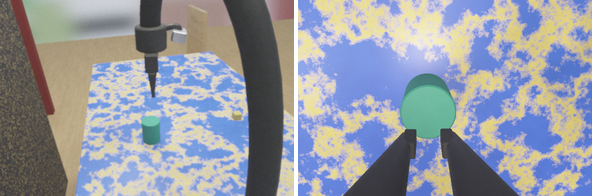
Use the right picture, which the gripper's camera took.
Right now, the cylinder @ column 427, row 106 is 78 millimetres from the gripper tips.
